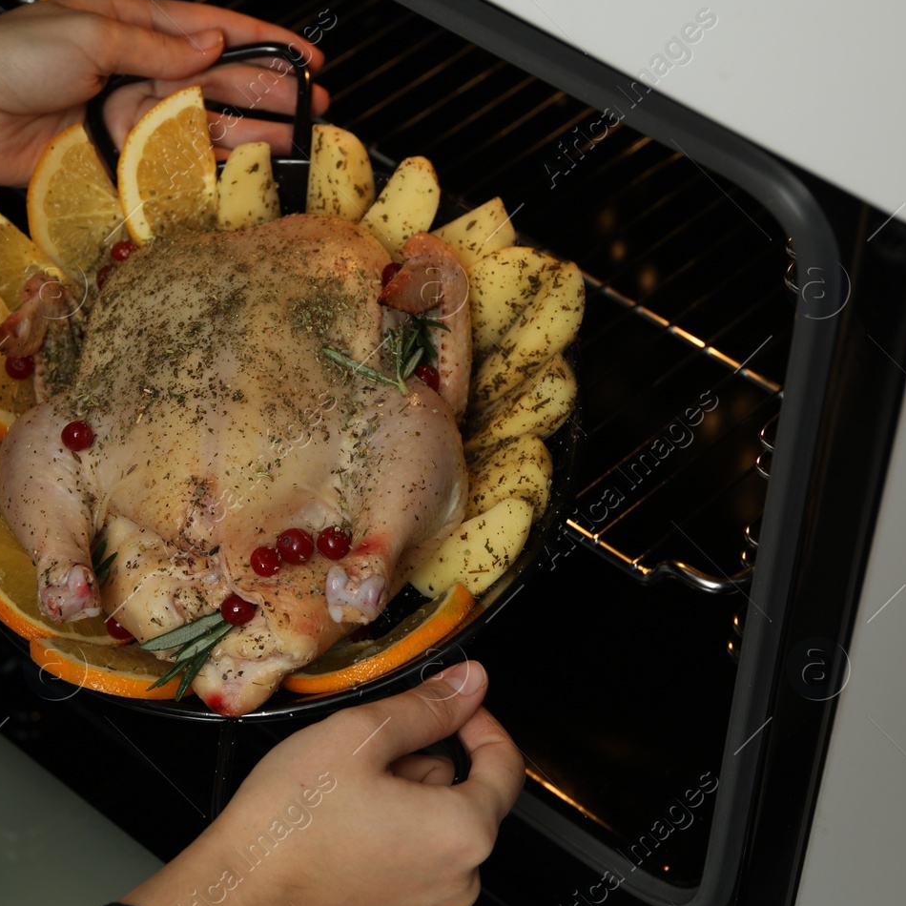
<question>What is the true 3D distance from the orange slice near <385, 648> to the potato wedge near <532, 335>? Roughly is fine.</question>
<answer>Approx. 0.13 metres</answer>
<question>Estimate depth: the orange slice near <385, 648>. Roughly is fine.</question>
<answer>Approx. 0.75 metres</answer>
<question>Determine whether the point at <824, 58> or the point at <343, 220> is closer to the camera.</question>
<answer>The point at <824, 58></answer>
<question>Checking: how far is the potato wedge near <532, 335> from my camera right now? Roughly is fine.</question>
<answer>Approx. 0.80 metres</answer>
<question>distance from camera to the green herb sprig near <401, 351>? Roughly is fine.</question>
<answer>Approx. 0.80 metres</answer>
<question>So how far is the point at <811, 441> from the green herb sprig near <401, 351>? Roughly is fine.</question>
<answer>Approx. 0.20 metres</answer>
<question>What is the depth value of the point at <811, 441>? Roughly is fine.</question>
<answer>Approx. 0.63 metres</answer>
<question>How far is the point at <215, 352> from where the picture was taken? Roughly is fine.</question>
<answer>Approx. 0.81 metres</answer>
